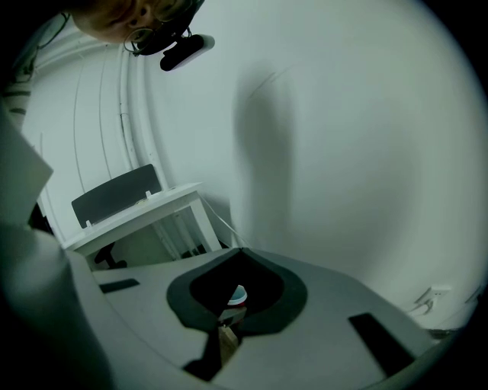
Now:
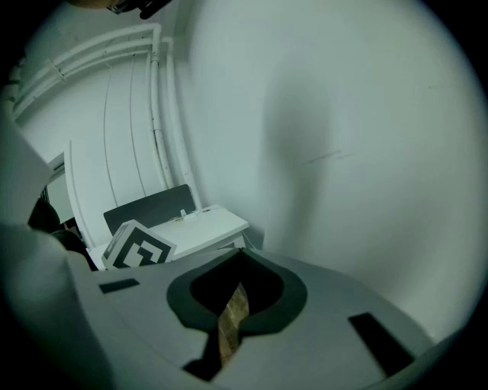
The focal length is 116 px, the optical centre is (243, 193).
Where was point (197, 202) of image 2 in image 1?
[162, 182]
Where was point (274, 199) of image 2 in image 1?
[230, 154]
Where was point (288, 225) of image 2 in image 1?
[247, 180]
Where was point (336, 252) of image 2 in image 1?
[303, 195]
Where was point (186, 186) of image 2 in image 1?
[150, 166]
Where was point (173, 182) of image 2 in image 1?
[138, 163]
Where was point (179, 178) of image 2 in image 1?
[144, 159]
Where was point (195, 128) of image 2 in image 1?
[162, 110]
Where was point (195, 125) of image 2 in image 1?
[162, 107]
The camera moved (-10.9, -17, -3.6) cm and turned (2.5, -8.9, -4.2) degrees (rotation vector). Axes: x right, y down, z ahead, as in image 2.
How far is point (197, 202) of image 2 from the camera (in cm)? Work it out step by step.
Match in image 1: (162, 182)
Lens distortion: too large to triangulate
Depth: about 99.0 cm
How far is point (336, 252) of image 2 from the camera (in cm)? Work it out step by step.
Match in image 1: (303, 195)
Lens distortion: too large to triangulate
Depth: about 30.9 cm
